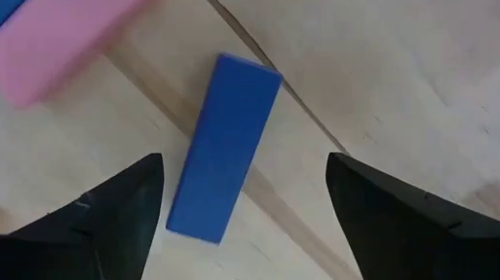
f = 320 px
Find the pink block at x=68, y=30 in the image. Is the blue block at x=224, y=146 to the right or left of it?
=> right
is the pink block at x=68, y=30 down or up from the blue block at x=224, y=146 in the photo? one word answer
=> up
